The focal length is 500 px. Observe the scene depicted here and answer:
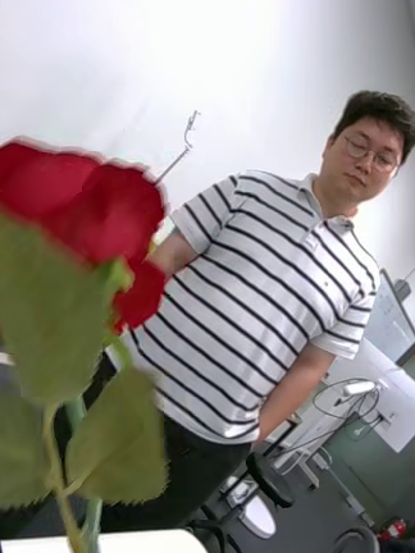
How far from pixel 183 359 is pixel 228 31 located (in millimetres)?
1616

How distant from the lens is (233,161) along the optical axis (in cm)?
260.7

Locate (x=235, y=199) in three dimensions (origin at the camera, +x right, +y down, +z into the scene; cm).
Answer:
(6.2, -17.5, 112.6)

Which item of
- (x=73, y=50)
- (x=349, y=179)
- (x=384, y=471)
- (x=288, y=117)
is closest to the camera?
(x=349, y=179)

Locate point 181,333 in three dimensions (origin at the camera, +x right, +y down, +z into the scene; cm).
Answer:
(-5.5, 11.9, 106.8)

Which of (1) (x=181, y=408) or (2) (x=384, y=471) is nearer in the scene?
(1) (x=181, y=408)

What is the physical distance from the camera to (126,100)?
6.533 feet

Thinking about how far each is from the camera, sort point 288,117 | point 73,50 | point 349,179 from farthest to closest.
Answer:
point 288,117 > point 73,50 > point 349,179

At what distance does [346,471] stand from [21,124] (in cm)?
442.9

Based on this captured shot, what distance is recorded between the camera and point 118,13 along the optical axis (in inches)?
68.98

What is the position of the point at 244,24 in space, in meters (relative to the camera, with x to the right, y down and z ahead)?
(0.159, -1.100, 2.134)

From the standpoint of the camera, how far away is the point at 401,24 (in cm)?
281.0

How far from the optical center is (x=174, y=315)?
107.5 centimetres

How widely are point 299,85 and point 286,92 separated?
0.298ft

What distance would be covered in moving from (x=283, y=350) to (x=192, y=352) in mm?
194

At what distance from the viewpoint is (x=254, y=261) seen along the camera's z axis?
3.506ft

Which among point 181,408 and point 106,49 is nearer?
point 181,408

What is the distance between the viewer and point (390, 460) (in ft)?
15.836

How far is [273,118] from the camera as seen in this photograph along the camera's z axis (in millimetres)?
2596

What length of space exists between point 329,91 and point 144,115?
4.005 feet

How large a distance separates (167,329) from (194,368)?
9.8cm

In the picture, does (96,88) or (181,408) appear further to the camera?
(96,88)

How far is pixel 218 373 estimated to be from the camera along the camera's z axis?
105.8 centimetres
